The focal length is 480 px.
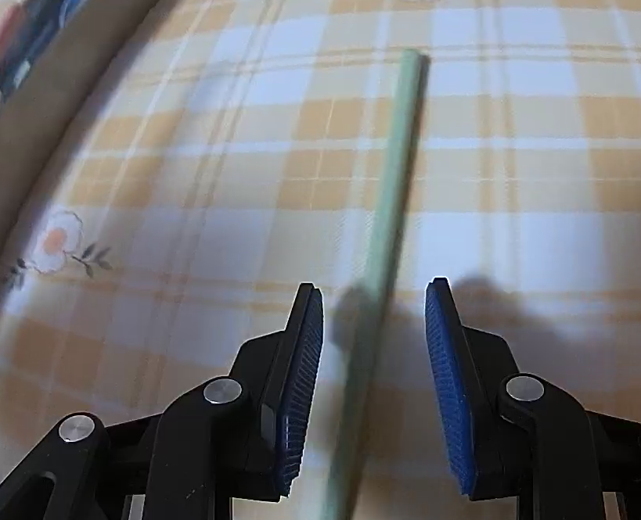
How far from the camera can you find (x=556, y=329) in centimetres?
11.9

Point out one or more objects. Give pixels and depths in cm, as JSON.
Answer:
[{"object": "green chopstick", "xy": [390, 206], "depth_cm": 14.9}]

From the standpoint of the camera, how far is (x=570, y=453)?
0.063 metres

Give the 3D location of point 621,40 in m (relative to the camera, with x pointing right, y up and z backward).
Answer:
(0.120, 0.085, -0.152)

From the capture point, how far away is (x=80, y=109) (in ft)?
0.738

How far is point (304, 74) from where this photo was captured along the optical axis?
18.7 centimetres

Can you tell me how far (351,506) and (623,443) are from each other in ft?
0.234

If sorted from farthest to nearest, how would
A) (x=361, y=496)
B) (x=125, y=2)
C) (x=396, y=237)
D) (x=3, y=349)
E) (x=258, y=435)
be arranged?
1. (x=125, y=2)
2. (x=3, y=349)
3. (x=396, y=237)
4. (x=361, y=496)
5. (x=258, y=435)

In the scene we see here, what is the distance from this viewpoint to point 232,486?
74 mm

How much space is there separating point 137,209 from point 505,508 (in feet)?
0.529

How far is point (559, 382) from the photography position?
0.113 metres

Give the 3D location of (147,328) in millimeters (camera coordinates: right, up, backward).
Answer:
(-58, -24, -155)

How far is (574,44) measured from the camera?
157 millimetres

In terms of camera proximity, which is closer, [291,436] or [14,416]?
[291,436]

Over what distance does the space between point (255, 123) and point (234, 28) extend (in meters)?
0.072

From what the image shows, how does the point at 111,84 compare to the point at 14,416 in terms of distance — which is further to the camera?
the point at 111,84

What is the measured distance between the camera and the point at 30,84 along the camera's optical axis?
0.188m

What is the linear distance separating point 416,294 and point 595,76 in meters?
0.107
